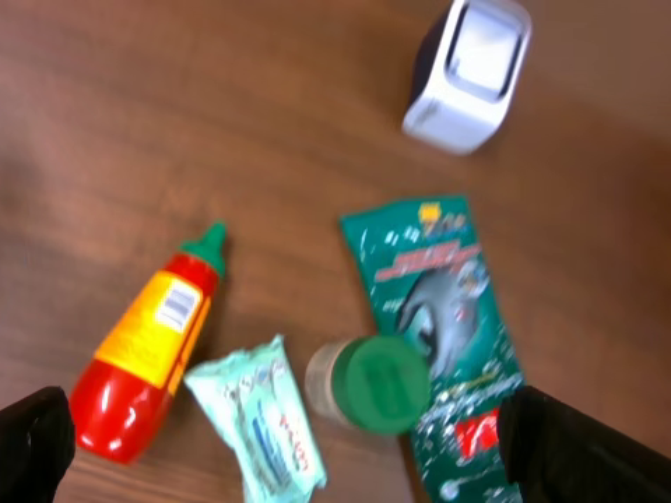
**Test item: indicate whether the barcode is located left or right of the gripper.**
Easy: left.

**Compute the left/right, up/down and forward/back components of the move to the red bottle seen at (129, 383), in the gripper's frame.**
You'd move 0.101 metres left, 0.124 metres down and 0.145 metres forward.

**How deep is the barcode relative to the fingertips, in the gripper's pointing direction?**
Still 0.194 metres.

